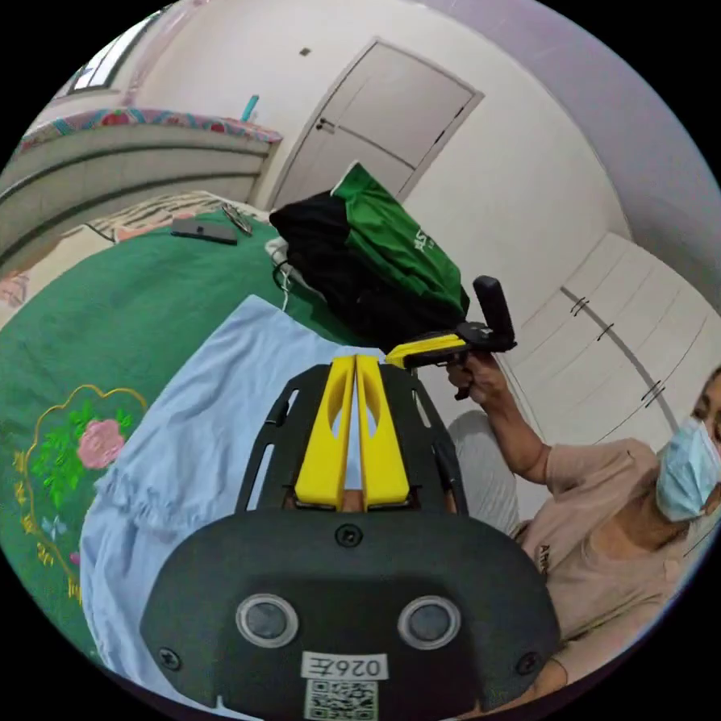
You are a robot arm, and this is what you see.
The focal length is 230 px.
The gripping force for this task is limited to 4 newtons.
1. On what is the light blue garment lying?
On the green bedspread
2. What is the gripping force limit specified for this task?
The gripping force limit is 4 newtons.
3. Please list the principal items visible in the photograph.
Bed, blue and green-and-black fabric items, grippers, masked person, door, wardrobe
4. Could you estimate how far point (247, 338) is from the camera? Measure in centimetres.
It's 33.4 cm away.
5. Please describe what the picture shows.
A fisheye view of a bedroom shows a person in a face mask holding a black-and-yellow gripper beside a bed with fabric items on it, with another such gripper in the foreground.
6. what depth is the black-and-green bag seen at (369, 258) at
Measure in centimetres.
It's roughly 39.8 cm from the lens.
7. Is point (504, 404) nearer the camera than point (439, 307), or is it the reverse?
I'd say point (504, 404).
